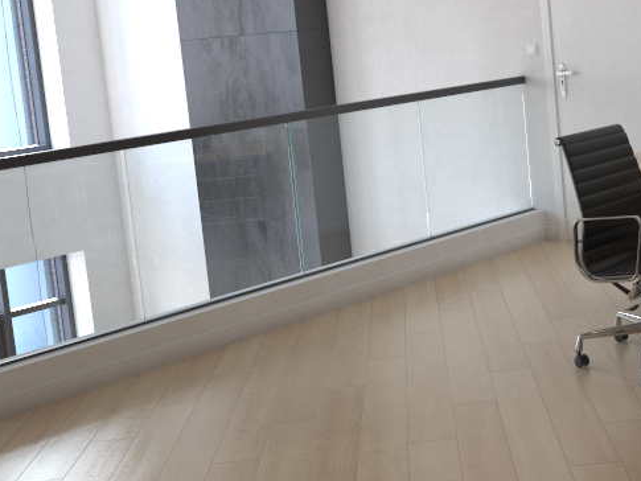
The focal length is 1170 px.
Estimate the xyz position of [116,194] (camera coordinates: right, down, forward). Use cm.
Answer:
(-95, -22, 568)

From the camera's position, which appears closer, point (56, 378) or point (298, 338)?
point (56, 378)

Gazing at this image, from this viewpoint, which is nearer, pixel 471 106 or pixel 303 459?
pixel 303 459

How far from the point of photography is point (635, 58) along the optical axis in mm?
6909

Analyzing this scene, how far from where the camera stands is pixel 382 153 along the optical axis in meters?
6.80

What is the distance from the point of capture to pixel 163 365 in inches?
228

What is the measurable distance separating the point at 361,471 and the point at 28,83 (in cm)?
814

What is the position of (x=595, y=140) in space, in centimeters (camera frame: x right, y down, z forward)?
(118, -43, 496)

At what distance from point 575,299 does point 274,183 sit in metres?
1.71

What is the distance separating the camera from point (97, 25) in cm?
1131

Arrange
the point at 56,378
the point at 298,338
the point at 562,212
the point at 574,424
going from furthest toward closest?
the point at 562,212, the point at 298,338, the point at 56,378, the point at 574,424

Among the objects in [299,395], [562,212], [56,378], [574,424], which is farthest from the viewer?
[562,212]

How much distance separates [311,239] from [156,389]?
142 centimetres

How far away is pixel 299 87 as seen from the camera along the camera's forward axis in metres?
8.82

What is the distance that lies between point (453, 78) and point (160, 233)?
2.98 m

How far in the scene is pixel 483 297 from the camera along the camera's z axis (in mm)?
6369

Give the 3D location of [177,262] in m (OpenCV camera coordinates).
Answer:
(-0.70, 0.10, 5.93)

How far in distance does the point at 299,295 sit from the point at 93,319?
3.83ft

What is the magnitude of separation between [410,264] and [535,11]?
6.25 ft

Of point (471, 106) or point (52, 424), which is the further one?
point (471, 106)

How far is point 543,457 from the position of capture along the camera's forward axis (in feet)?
13.3

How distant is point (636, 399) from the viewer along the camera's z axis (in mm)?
4502

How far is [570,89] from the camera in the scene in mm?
7319
